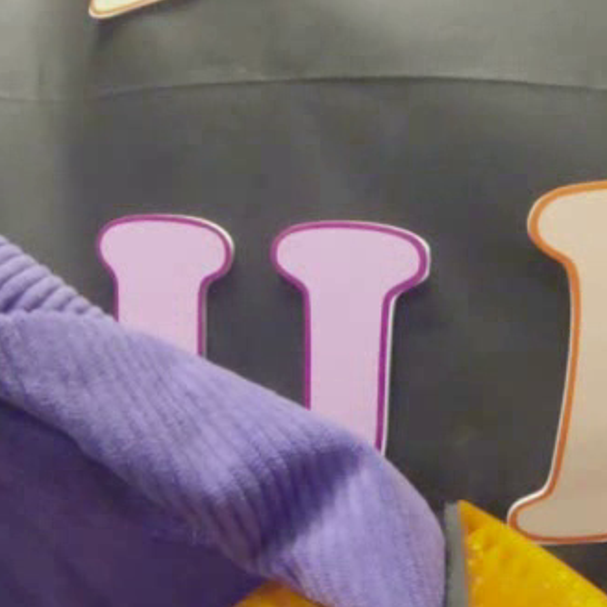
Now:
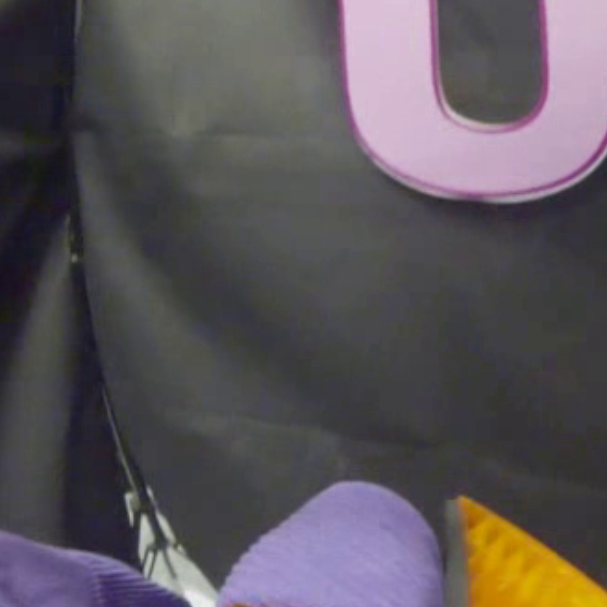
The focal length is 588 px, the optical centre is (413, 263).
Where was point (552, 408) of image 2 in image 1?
out of view
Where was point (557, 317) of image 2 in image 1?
out of view
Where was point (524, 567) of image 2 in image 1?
on the gripper
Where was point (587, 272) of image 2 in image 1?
out of view
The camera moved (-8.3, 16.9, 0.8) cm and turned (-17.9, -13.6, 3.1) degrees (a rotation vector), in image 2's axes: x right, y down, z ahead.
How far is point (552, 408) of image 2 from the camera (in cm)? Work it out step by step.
In image 1: out of view, so can't triangulate
Estimated depth ~ 50.0 cm
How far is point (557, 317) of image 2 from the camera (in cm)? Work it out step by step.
In image 1: out of view, so can't triangulate
Estimated depth ~ 48.5 cm
